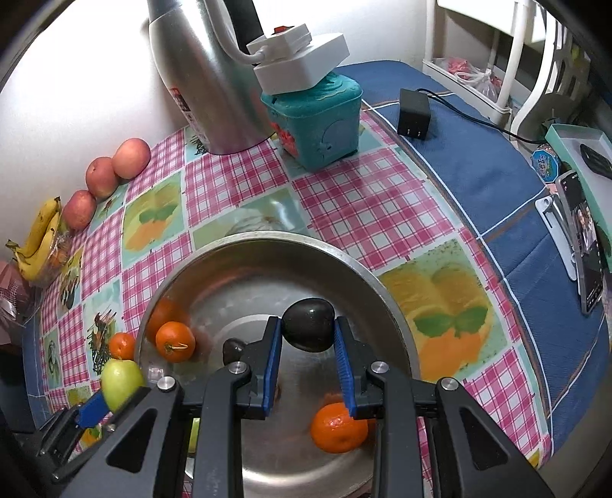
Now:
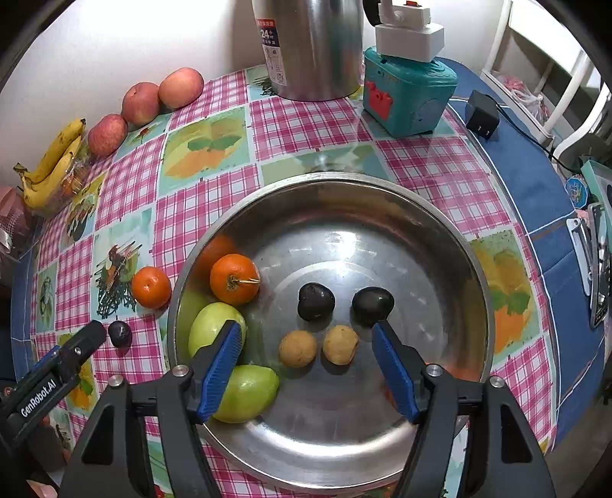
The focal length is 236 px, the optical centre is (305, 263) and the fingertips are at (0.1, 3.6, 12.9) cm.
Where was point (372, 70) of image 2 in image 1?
[269, 112]
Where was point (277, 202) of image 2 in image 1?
[201, 268]
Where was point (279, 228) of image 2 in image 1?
[208, 289]
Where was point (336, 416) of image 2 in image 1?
[276, 450]
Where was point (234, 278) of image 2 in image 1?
[169, 345]
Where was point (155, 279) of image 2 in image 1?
[124, 343]
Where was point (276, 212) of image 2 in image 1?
[204, 276]
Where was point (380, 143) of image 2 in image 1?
[297, 182]
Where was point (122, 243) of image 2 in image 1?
[102, 311]
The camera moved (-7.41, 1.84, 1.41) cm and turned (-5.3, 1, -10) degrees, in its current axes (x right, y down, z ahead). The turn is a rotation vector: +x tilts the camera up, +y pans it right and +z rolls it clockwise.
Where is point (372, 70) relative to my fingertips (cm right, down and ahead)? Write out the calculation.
Same point in image 1: (269, 112)
Lens distortion: too large to triangulate
Estimated depth: about 16.2 cm
Right of the camera: about 6.4 cm
Down from the camera: about -18.5 cm
Offset = (right, down, depth) - fingertips = (6.4, -18.5, 16.2) - (0.1, 3.6, 12.9) = (6.3, -22.1, 3.3) cm
Is that point where the fingertips would close? no
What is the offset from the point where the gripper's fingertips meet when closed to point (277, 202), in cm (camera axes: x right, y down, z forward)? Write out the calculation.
Same point in image 1: (201, 268)
Lens distortion: too large to triangulate
Estimated depth: about 17.1 cm
Right of the camera: about -2.1 cm
Down from the camera: about -4.6 cm
Offset = (right, down, depth) - fingertips = (-2.1, -4.6, 17.1) - (0.1, 3.6, 12.9) = (-2.2, -8.2, 4.2) cm
Is that point where the fingertips would close? no
